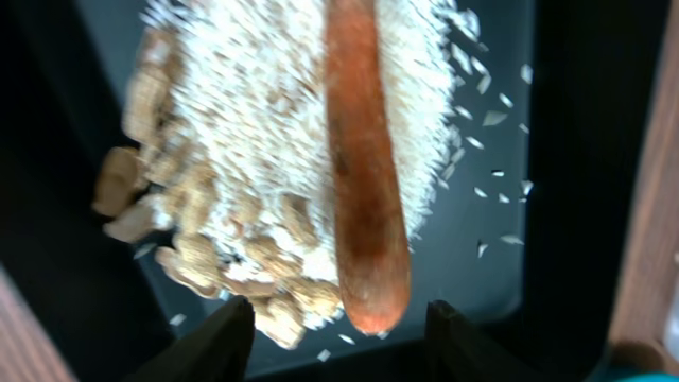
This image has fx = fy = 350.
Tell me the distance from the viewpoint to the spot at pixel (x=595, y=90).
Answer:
Maybe 0.109 m.
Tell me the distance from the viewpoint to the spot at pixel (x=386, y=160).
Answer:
Maybe 0.113 m.
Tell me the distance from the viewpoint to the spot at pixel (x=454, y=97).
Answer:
Maybe 0.128 m.
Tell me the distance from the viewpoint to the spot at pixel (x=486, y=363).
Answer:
Maybe 0.061 m.
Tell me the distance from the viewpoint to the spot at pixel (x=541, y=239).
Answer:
Maybe 0.149 m.
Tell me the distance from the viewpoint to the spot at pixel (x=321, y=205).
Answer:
Maybe 0.129 m.
